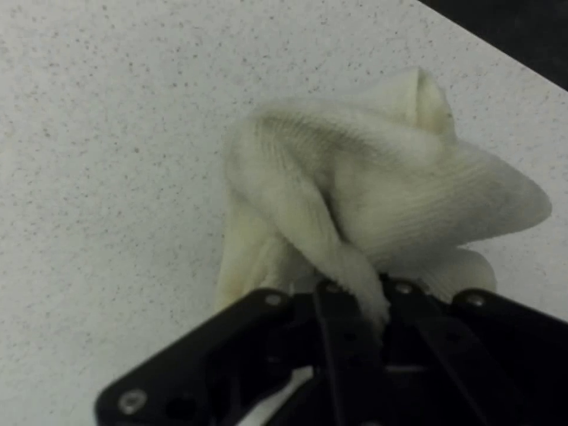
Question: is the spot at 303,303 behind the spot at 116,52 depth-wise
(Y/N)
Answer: N

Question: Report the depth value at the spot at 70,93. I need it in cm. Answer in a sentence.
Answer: The spot at 70,93 appears at a camera distance of 23.6 centimetres.

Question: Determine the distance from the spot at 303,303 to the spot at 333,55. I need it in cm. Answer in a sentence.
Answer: A straight line from the spot at 303,303 to the spot at 333,55 would be 17.7 centimetres long.

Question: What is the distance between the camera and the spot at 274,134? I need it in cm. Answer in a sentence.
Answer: The distance between the lens and the spot at 274,134 is 14.8 centimetres.

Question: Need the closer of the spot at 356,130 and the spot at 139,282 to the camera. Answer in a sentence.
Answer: Checking the spot at 356,130 against the spot at 139,282, the one with less depth is the spot at 356,130.

